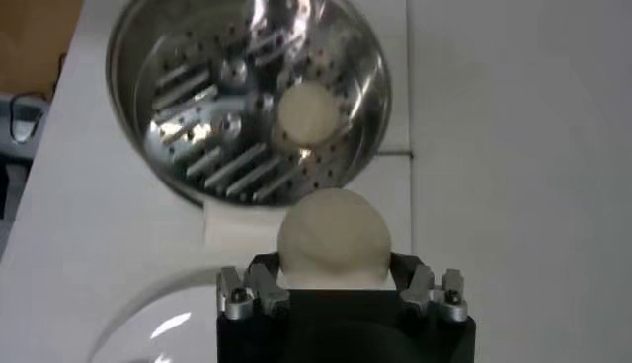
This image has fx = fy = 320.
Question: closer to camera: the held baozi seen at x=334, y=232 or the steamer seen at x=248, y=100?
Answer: The held baozi

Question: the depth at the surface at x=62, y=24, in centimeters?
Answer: 117.8 cm

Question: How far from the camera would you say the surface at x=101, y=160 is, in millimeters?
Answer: 488 mm

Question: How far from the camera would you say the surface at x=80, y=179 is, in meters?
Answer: 0.475 m

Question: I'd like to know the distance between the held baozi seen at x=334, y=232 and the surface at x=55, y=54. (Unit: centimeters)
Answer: 141.5 cm

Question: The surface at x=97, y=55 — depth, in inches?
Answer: 20.8 in

